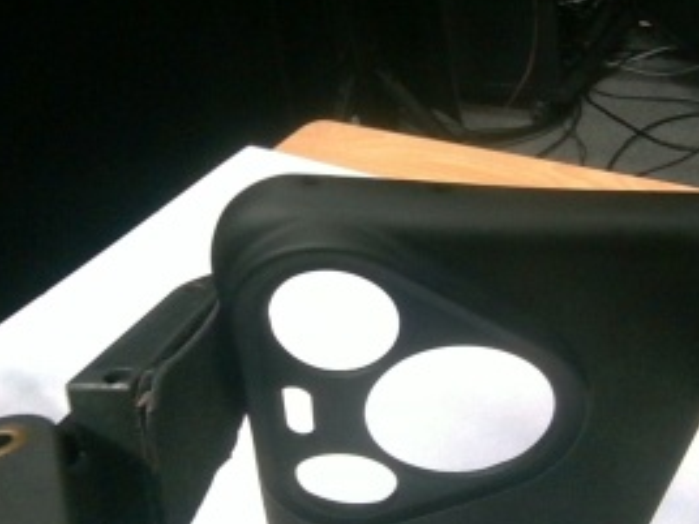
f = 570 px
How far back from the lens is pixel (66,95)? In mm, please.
1049 millimetres
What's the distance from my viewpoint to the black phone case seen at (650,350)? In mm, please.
76 millimetres
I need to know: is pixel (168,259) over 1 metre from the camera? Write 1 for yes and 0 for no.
0
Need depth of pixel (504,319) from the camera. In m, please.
0.075 metres
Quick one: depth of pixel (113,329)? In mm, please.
457 millimetres
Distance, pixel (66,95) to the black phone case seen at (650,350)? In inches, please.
45.2 inches
